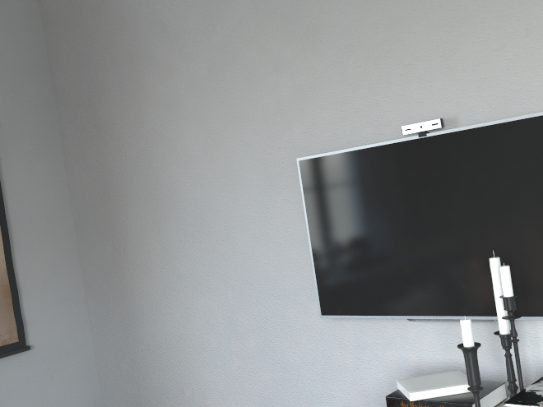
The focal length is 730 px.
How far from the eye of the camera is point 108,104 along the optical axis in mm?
3514

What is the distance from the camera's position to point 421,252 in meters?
2.45

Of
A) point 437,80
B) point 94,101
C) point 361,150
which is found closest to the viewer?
point 437,80

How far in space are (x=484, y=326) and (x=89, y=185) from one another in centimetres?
214

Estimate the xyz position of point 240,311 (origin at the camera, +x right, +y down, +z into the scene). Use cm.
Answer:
(-13, 46, 308)

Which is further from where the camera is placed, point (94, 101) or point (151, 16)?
point (94, 101)

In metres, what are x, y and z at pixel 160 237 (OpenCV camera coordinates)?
(-0.52, 0.16, 3.37)

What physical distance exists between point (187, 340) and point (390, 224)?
126 cm

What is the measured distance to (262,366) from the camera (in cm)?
304

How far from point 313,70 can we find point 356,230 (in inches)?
24.1

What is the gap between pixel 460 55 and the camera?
2334 millimetres

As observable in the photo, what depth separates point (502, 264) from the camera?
2278 mm

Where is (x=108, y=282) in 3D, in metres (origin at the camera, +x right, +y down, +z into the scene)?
(-0.83, 0.40, 3.68)

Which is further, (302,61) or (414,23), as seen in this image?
(302,61)

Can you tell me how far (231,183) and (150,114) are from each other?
58 centimetres

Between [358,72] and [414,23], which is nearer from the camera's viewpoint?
[414,23]

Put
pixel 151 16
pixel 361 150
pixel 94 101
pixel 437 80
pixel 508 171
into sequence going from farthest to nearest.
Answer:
pixel 94 101, pixel 151 16, pixel 361 150, pixel 437 80, pixel 508 171

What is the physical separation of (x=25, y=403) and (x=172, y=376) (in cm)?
76

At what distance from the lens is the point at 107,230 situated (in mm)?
3631

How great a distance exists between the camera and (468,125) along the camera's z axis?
234 centimetres

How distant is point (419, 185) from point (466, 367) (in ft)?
2.26

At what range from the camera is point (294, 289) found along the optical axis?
2.88 meters

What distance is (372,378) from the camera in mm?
2681
